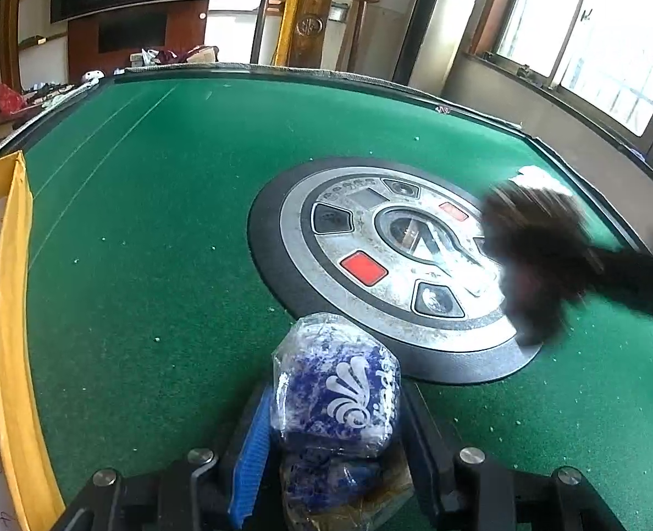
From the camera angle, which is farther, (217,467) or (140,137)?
(140,137)

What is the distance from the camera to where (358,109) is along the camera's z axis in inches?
16.94

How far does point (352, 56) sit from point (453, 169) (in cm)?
104.7

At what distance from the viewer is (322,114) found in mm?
385

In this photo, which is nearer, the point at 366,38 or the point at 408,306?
the point at 408,306

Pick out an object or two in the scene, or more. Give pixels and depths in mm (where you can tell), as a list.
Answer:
- green felt table [147,262]: 173 mm
- yellow bin [9,289]

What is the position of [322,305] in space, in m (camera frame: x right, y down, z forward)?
(-0.002, 0.020, 0.173)

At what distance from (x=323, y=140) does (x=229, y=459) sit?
0.308 meters

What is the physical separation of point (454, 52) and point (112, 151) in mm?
2032

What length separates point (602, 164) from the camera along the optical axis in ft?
3.059

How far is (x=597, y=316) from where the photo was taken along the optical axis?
214 mm

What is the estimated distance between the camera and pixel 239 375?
137 millimetres

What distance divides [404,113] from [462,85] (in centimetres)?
164.9

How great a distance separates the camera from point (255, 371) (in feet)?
0.460

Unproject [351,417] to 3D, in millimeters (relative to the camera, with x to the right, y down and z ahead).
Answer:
(7, 45, 93)

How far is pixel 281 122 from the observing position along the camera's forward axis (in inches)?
13.58

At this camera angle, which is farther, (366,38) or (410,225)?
(366,38)
